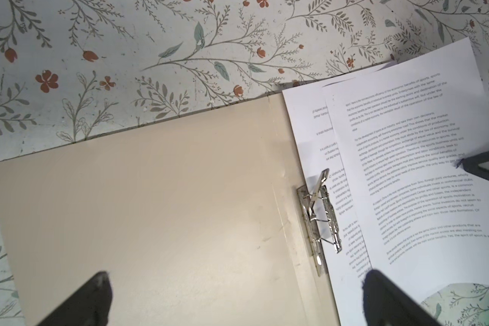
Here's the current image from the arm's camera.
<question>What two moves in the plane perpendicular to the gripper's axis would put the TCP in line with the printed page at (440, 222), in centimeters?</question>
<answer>28.3 centimetres right, 16.5 centimetres down</answer>
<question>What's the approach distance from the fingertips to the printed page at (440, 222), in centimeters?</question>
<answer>about 20.2 centimetres</answer>
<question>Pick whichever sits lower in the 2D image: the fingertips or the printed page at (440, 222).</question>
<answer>the fingertips</answer>
